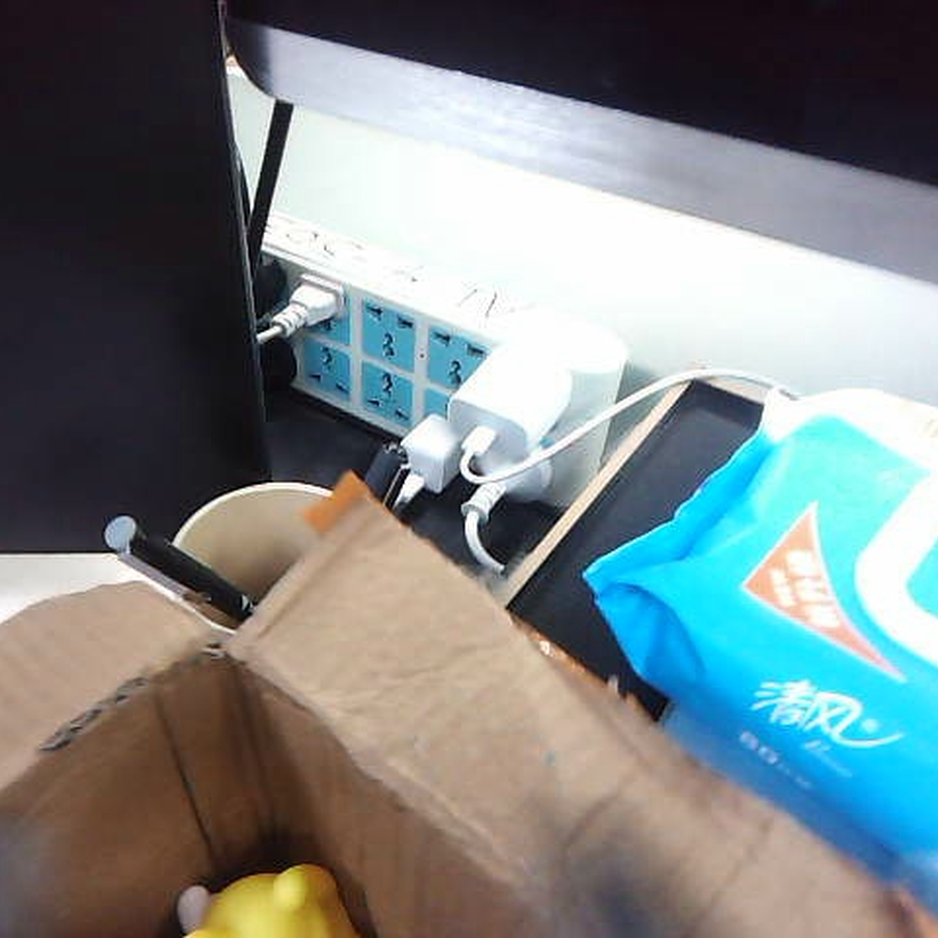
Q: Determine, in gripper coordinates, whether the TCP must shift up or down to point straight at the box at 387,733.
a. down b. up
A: a.
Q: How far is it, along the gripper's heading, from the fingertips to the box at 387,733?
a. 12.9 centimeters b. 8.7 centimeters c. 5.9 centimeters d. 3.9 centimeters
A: b.
